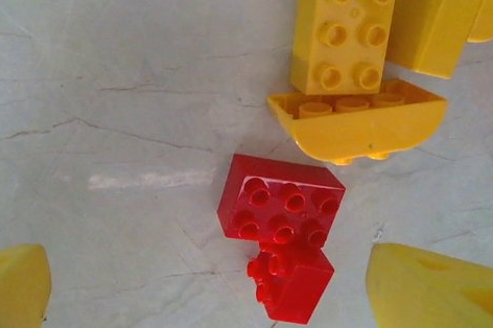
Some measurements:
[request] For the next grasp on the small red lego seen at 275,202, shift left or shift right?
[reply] Right, no doubt.
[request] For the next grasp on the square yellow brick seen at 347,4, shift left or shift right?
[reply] Right, no doubt.
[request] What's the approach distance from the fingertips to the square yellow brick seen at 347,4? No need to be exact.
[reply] 8 centimeters or so.
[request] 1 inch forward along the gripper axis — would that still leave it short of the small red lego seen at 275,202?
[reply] Yes
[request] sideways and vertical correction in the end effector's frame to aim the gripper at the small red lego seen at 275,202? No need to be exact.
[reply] Move the gripper 3 centimeters right and 4 centimeters down.
